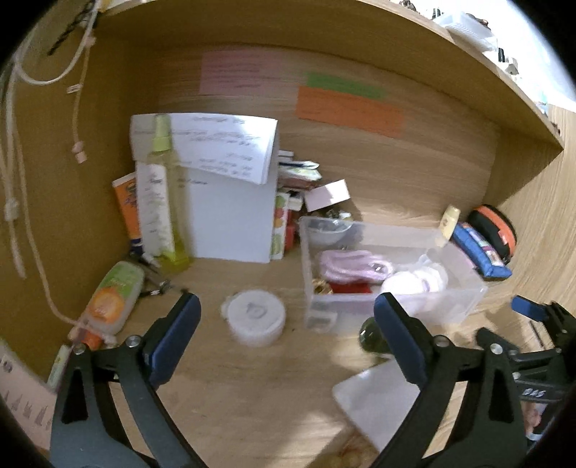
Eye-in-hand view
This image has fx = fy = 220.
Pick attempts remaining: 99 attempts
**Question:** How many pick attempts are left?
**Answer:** 99 attempts

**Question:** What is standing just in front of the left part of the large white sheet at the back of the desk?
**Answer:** It is a tall, greenish see-through bottle.

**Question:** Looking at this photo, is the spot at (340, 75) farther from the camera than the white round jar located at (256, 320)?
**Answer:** yes

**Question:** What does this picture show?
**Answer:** A black two-fingered gripper reaches over a wooden desk corner holding a clear plastic bin of items, a bottle, a white round object and other small things.

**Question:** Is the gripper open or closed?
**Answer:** It is open.

